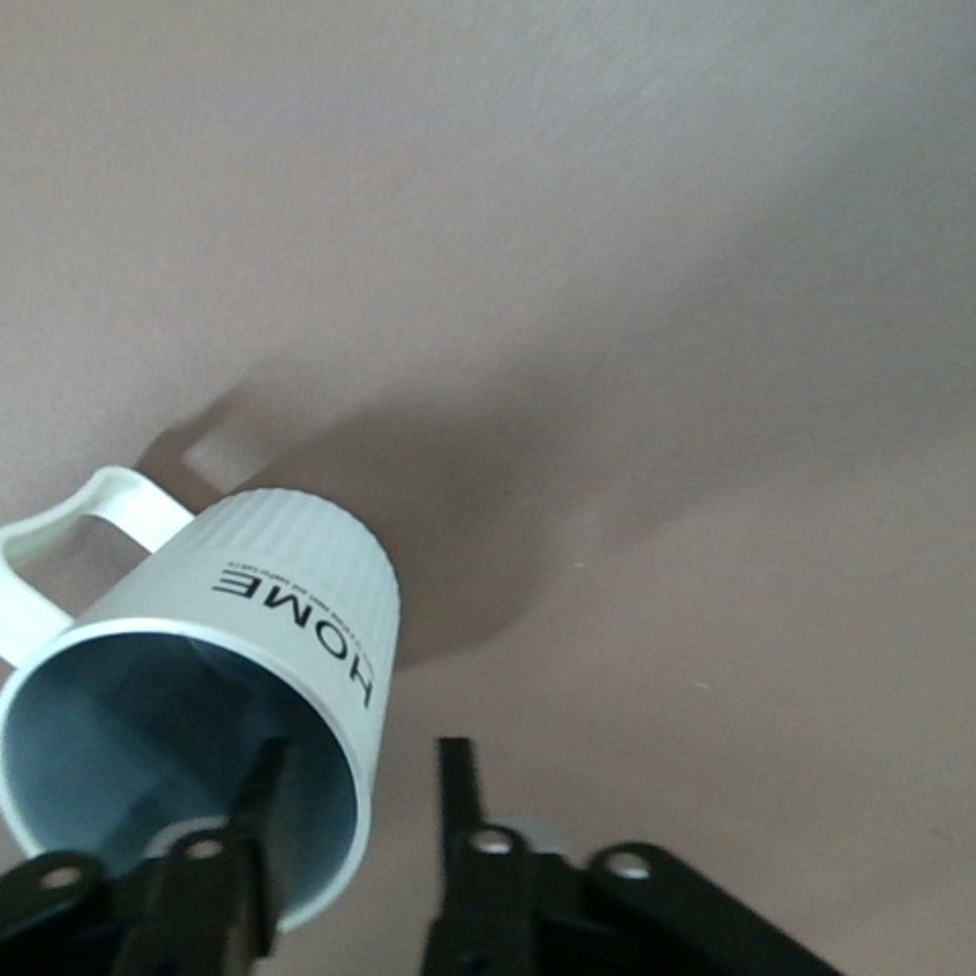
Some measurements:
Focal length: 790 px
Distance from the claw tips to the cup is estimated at 1.6 in.
